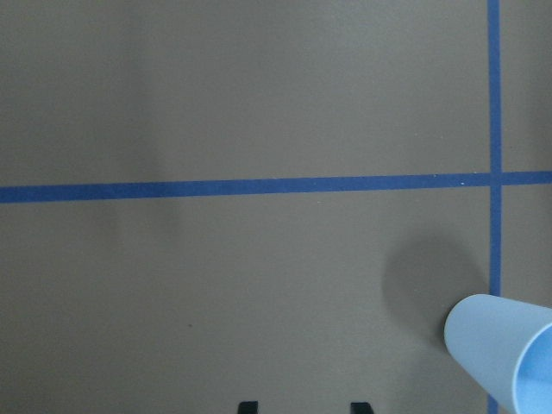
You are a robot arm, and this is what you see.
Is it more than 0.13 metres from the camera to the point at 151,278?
yes

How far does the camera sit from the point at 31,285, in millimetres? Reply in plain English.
The range from the camera to the point at 31,285 is 251 millimetres.

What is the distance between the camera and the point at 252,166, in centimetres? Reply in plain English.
In this image, the depth of the point at 252,166 is roughly 27.0 centimetres.

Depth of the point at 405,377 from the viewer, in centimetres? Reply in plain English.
Along the camera's viewing axis, the point at 405,377 is 30.5 centimetres out.

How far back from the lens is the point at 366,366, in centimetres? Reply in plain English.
The depth of the point at 366,366 is 29.9 centimetres.

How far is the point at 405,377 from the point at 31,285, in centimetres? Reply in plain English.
The distance from the point at 405,377 to the point at 31,285 is 27.1 centimetres.

